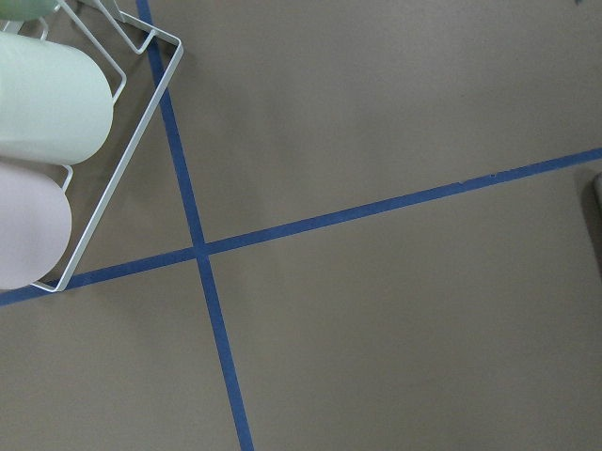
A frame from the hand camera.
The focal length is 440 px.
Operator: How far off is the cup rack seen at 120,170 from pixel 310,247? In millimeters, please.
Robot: around 170 millimetres
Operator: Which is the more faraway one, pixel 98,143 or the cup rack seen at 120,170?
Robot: the cup rack seen at 120,170
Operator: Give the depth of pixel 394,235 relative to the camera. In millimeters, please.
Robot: around 381 millimetres
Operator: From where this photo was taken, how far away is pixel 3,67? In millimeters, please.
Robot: around 208 millimetres
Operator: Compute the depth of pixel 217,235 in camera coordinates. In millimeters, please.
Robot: around 366 millimetres
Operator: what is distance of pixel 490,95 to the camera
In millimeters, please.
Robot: around 403 millimetres
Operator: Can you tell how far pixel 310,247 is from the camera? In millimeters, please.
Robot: around 372 millimetres
